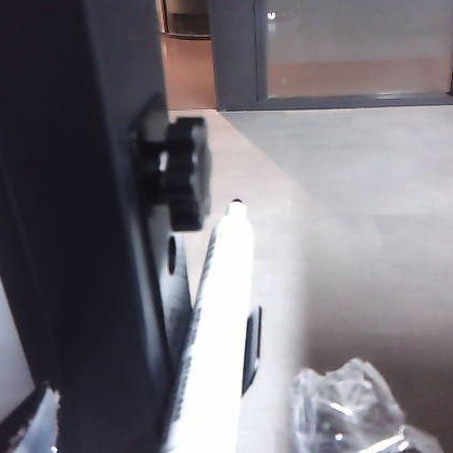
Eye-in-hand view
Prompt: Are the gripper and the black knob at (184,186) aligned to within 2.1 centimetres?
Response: no

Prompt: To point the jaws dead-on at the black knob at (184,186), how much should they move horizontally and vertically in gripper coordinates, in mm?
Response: 2 millimetres to the right, 36 millimetres up

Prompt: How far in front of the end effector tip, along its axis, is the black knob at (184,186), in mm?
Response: 16 millimetres

